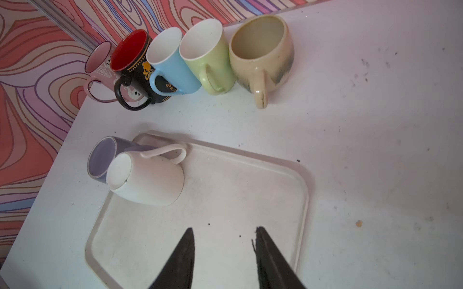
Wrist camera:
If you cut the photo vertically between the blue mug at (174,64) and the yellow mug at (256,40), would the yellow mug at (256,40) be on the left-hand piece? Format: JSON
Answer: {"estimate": "no"}
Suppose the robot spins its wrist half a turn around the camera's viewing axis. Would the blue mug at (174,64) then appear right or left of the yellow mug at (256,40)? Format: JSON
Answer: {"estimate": "right"}
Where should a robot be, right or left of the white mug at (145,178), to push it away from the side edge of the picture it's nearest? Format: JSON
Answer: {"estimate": "left"}
